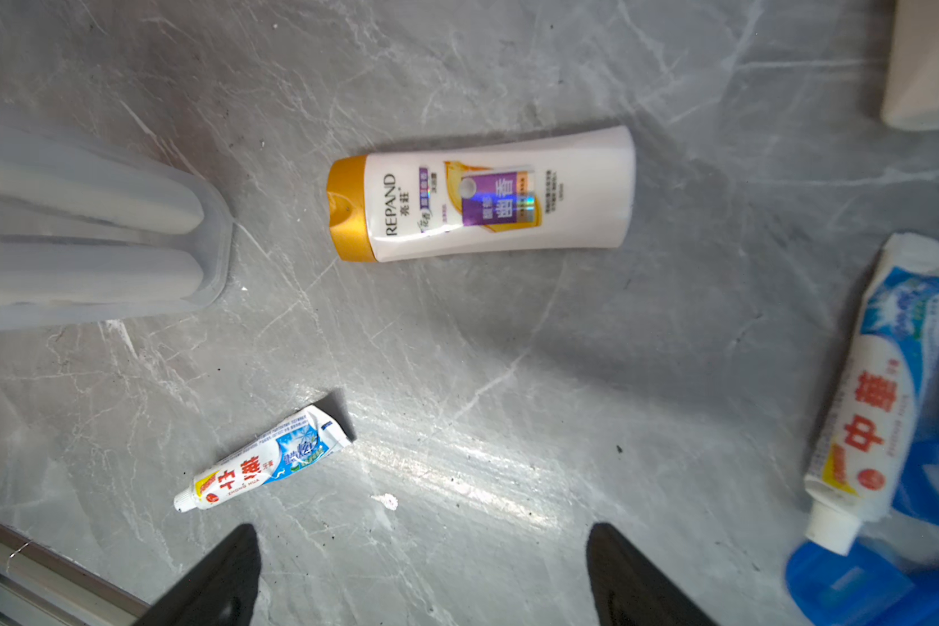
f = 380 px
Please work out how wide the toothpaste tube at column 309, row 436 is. 2.1 centimeters.
